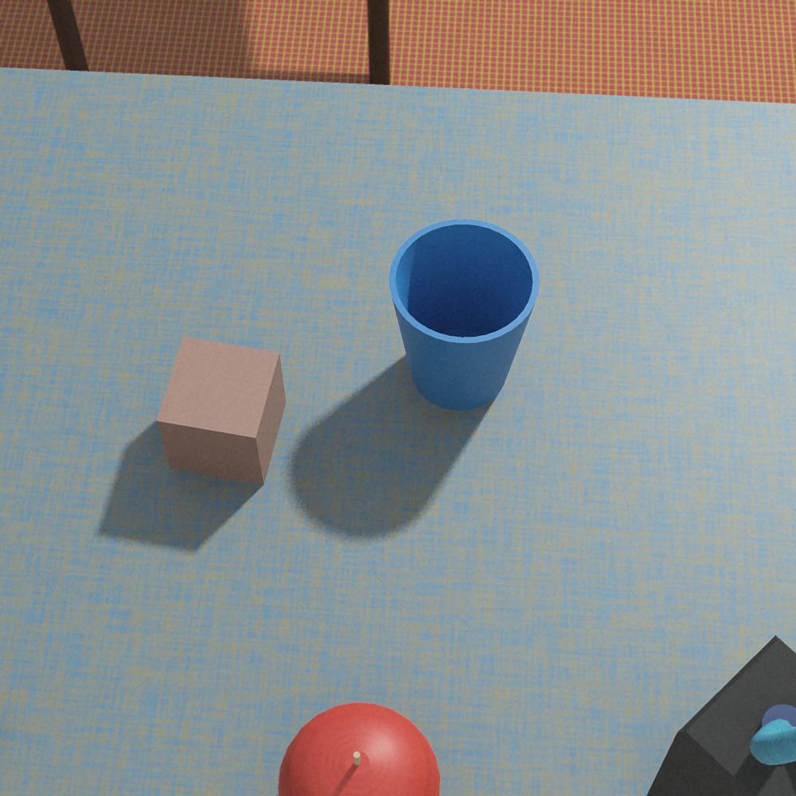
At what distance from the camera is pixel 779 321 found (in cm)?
76.3

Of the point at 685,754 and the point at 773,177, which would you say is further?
the point at 773,177

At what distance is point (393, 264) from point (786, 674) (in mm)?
250

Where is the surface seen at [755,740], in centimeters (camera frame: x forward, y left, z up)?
(51.5, -12.0, -11.5)

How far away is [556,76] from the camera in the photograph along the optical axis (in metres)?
2.017

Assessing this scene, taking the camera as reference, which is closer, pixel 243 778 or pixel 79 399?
pixel 243 778

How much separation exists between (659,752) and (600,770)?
2.7cm

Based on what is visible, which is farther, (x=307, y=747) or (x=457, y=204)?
(x=457, y=204)

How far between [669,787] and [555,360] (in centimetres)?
23.2

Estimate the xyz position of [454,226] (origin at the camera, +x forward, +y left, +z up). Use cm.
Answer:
(70.0, -2.6, 7.8)

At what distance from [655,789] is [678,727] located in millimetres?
51

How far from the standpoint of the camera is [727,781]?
1.798ft

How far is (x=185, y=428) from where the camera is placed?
2.246 ft

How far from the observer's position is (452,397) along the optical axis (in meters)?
0.724

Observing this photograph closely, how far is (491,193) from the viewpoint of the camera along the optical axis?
80.4cm

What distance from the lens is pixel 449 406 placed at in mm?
735

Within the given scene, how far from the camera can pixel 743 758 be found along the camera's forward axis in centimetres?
54.9
